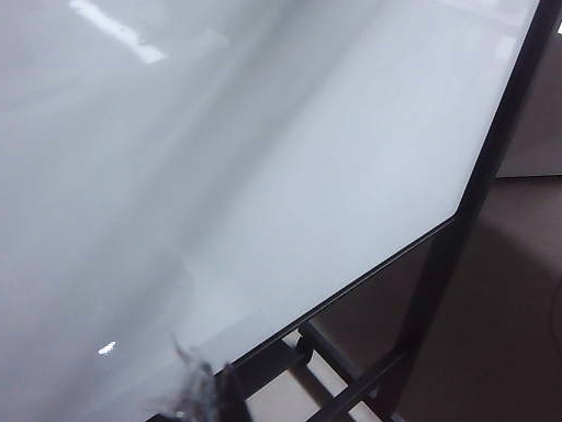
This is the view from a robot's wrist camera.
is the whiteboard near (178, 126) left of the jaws yes
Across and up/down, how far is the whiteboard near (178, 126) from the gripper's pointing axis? 44 millimeters left; 39 millimeters down.
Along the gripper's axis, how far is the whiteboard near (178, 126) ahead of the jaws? 220 millimeters forward.
